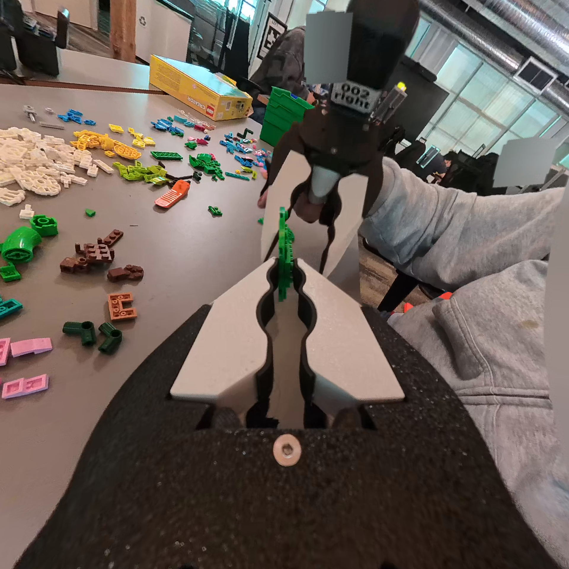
**Question:** Tell me the distance from the camera to the spot at pixel (170, 168).
Options: 126.4 cm | 68.4 cm | 37.0 cm
**Answer:** 37.0 cm

**Question:** In the actual world, the spot at pixel (337, 353) is how far from the spot at pixel (420, 154)?
Options: 2024.4 cm | 516.1 cm | 1283.7 cm | 814.0 cm
**Answer:** 516.1 cm

**Question:** The spot at pixel (503, 4) is further than the spot at pixel (451, 544) by how much?
Options: 520.7 cm | 345.2 cm
**Answer:** 345.2 cm

**Question:** Range to the spot at pixel (337, 353)?
Options: 7.6 cm | 11.3 cm | 16.8 cm | 5.1 cm
**Answer:** 7.6 cm

**Question:** Give me the depth of the spot at pixel (259, 62).
Options: 436.2 cm | 258.8 cm | 153.6 cm
**Answer:** 258.8 cm

**Question:** Distance of the spot at pixel (420, 154) from the lens?
Options: 410.0 cm | 1783.7 cm | 855.2 cm
**Answer:** 410.0 cm

**Question:** What distance is the spot at pixel (43, 280) from the camera at?
Options: 37.3 cm | 79.2 cm | 167.9 cm | 17.6 cm
**Answer:** 17.6 cm

